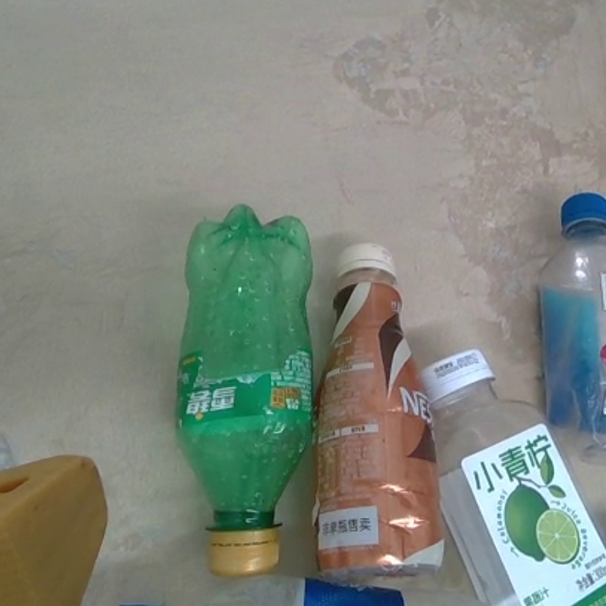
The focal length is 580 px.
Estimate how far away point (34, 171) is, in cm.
32.3
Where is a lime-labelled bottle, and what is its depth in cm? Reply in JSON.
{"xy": [533, 550], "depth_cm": 26.1}
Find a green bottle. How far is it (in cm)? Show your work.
Location: (246, 419)
Edges: (244, 206), (244, 573)
Size in pixels = 573 - 206 = 367 px
True size ≈ 16.0 cm
Distance = focal length × true size / size in pixels = 580 × 16.0 / 367 = 25.3 cm
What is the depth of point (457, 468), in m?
0.269
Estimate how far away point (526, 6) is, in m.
0.504
